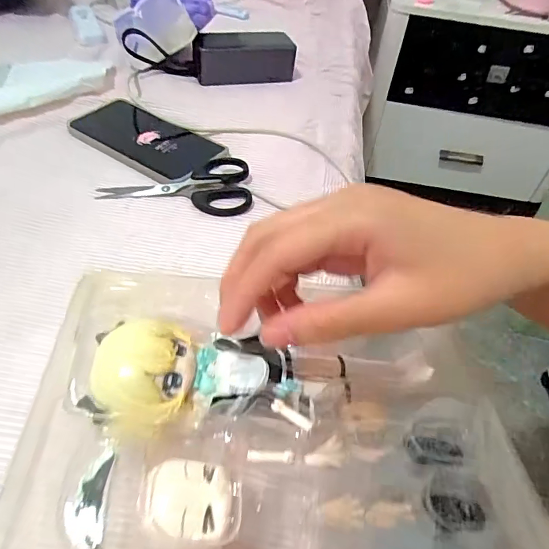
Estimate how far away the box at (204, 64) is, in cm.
54.6
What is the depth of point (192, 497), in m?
0.158
